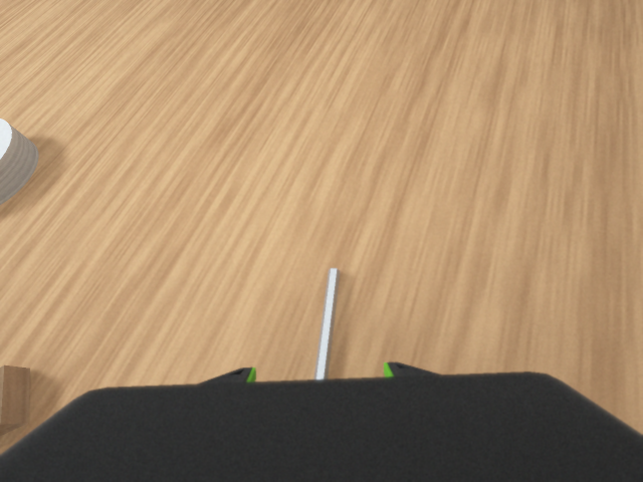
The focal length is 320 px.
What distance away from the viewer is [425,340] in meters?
0.14

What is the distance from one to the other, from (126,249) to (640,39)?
0.33 meters

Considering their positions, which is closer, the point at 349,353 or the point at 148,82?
the point at 349,353

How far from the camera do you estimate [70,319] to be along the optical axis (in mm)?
160

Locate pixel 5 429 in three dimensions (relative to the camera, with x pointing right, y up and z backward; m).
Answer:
(-0.131, -0.078, -0.134)

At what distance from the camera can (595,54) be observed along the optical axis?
0.654 feet

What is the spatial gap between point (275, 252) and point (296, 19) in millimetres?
207

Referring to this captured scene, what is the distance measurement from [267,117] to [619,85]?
0.683ft

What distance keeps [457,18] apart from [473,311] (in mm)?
216

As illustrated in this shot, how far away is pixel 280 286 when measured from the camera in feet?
0.51

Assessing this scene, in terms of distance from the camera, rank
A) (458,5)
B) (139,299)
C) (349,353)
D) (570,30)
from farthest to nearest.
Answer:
1. (458,5)
2. (570,30)
3. (139,299)
4. (349,353)

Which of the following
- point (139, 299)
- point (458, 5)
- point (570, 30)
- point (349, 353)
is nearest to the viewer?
point (349, 353)

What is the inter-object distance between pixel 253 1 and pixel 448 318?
302mm

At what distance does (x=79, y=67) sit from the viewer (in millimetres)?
265

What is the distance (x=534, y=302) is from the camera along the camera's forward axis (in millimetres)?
137

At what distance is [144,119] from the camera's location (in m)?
0.22

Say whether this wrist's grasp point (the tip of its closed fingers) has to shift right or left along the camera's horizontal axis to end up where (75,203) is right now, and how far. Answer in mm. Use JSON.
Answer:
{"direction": "left", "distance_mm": 149}

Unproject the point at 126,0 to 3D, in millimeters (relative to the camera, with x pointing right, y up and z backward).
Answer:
(-188, 231, -310)

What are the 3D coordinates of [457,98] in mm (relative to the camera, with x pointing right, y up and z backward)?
(83, 87, -197)

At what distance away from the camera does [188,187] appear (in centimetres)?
19.1

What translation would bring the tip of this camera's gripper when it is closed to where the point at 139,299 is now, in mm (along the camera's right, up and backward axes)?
(-90, 22, -33)

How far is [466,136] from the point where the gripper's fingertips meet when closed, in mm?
149

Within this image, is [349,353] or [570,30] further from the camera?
[570,30]

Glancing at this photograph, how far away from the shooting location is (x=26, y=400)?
5.59 inches

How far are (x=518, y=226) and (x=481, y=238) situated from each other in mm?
19

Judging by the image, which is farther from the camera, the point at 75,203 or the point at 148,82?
the point at 148,82
